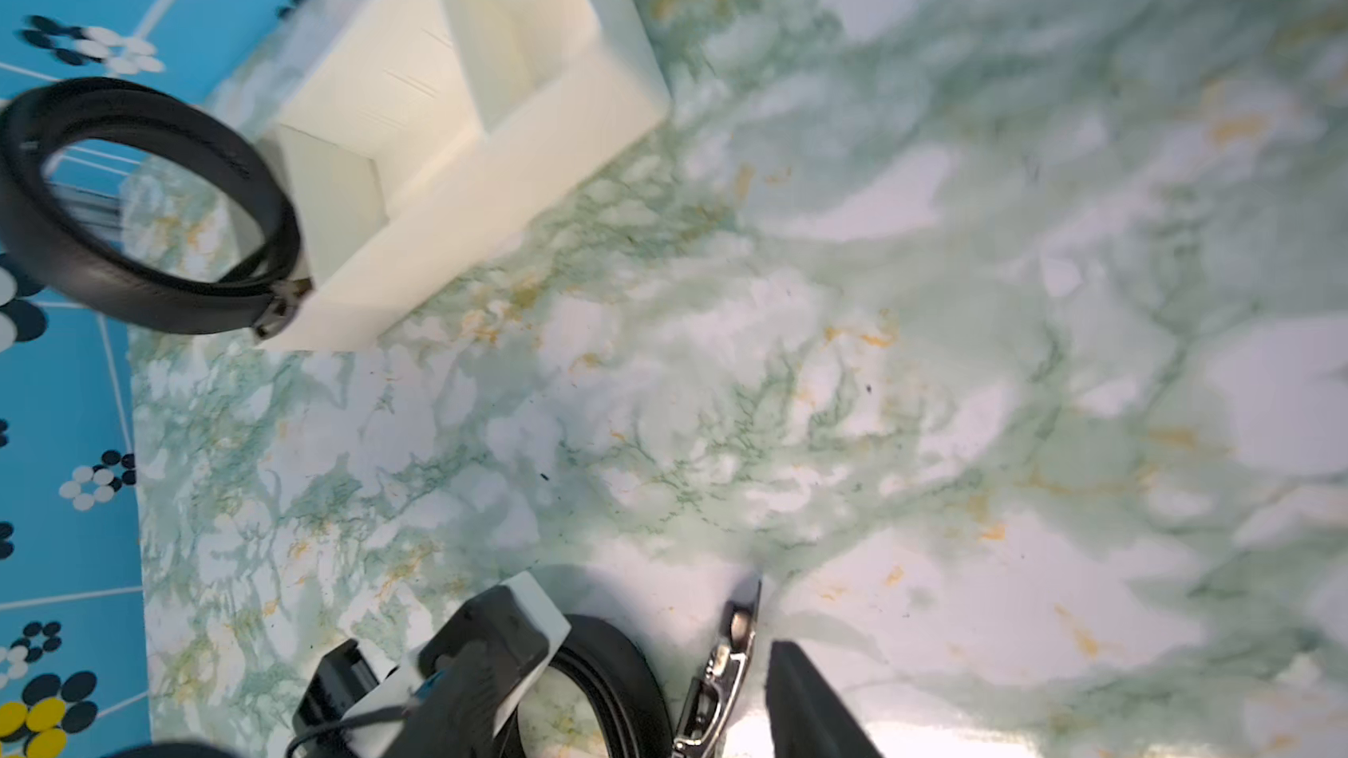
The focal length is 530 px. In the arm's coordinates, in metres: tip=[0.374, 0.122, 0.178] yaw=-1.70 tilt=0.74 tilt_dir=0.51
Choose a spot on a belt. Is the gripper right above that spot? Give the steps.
Belt: at (94, 108)
Spot straight below the gripper: (789, 534)
Gap right in the image ≈ -0.319 m
Gap up in the image ≈ 0.195 m
Image right, in the arm's axes = (cos(yaw), sin(yaw)) = (cos(-1.70), sin(-1.70)) = (-0.129, -0.992)
Image up, in the arm's axes = (-sin(yaw), cos(yaw)) = (0.992, -0.129)
Move = gap right × image right + gap up × image up = -0.319 × (-0.129, -0.992) + 0.195 × (0.992, -0.129) = (0.235, 0.291) m
Goal = tip + move = (0.374, 0.122) + (0.235, 0.291) = (0.609, 0.413) m
Length of the move = √(0.235² + 0.291²) = 0.374 m
Lined up (within 0.02 m)? 0.374 ≥ 0.02, so no
